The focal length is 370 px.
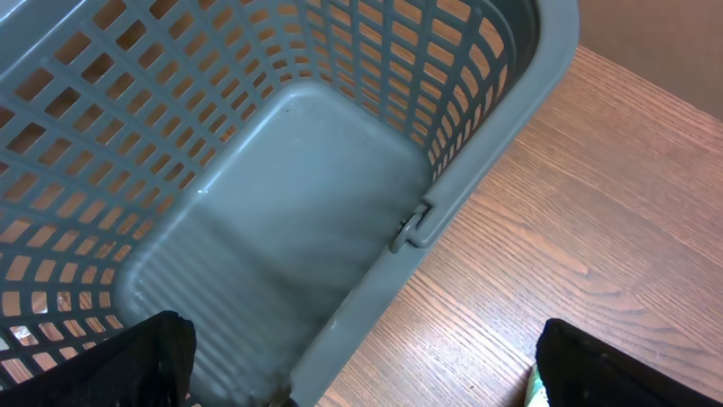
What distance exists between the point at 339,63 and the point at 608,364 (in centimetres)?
37.4

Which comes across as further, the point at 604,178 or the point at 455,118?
the point at 604,178

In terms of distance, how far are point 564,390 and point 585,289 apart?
385 mm

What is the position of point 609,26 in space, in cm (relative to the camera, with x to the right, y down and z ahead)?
(32.2, -23.2, 47.2)

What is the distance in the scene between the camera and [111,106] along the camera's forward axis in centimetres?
30.0

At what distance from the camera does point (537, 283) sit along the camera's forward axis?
1.357 feet

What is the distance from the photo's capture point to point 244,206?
0.434m

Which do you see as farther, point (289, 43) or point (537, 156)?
point (537, 156)

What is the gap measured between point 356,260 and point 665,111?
42.9 cm

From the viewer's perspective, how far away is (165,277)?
1.377ft

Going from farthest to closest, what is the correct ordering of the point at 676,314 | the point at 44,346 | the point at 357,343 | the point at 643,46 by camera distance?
the point at 643,46 > the point at 676,314 > the point at 44,346 > the point at 357,343

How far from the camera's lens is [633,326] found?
0.393 metres

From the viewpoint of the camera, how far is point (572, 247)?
0.421 metres

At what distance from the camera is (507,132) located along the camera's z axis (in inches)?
6.52

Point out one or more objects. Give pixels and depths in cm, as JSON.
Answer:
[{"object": "grey basket", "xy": [282, 170], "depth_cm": 44.2}]

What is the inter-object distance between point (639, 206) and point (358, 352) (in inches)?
14.51

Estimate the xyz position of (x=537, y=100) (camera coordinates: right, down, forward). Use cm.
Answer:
(8.1, -4.8, 16.9)

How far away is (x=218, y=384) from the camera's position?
1.271ft
